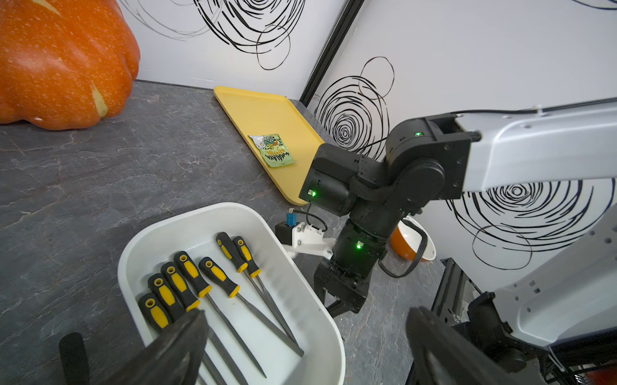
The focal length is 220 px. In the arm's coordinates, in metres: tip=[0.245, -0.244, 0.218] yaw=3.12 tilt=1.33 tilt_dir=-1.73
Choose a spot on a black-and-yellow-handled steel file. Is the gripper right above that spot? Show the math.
Black-and-yellow-handled steel file: at (185, 263)
Where the gripper would land: below the picture
Error right in the picture ≈ -0.063 m
Error up in the picture ≈ 0.106 m
Picture right, in the arm's axes = (cos(yaw), sin(yaw)) = (cos(3.12), sin(3.12)) = (-1.000, 0.022)
Picture up, in the arm's axes = (-sin(yaw), cos(yaw)) = (-0.022, -1.000)
Move = error right * picture right + error up * picture up = -0.063 * (-1.000, 0.022) + 0.106 * (-0.022, -1.000) = (0.061, -0.107) m
Goal = tip + move = (0.245, -0.244) + (0.061, -0.107) = (0.306, -0.351) m
Distance to move = sqrt(0.061^2 + (-0.107)^2) = 0.123 m
Lined up (within 0.02 m)? 0.123 >= 0.02, so no
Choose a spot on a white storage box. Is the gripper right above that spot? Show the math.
White storage box: at (187, 231)
Where the gripper would land: below the picture
Error right in the picture ≈ -0.075 m
Error up in the picture ≈ 0.135 m
Picture right, in the arm's axes = (cos(yaw), sin(yaw)) = (cos(3.12), sin(3.12)) = (-1.000, 0.022)
Picture up, in the arm's axes = (-sin(yaw), cos(yaw)) = (-0.022, -1.000)
Move = error right * picture right + error up * picture up = -0.075 * (-1.000, 0.022) + 0.135 * (-0.022, -1.000) = (0.072, -0.137) m
Goal = tip + move = (0.245, -0.244) + (0.072, -0.137) = (0.317, -0.381) m
Distance to move = sqrt(0.072^2 + (-0.137)^2) = 0.155 m
Lined up (within 0.02 m)? 0.155 >= 0.02, so no
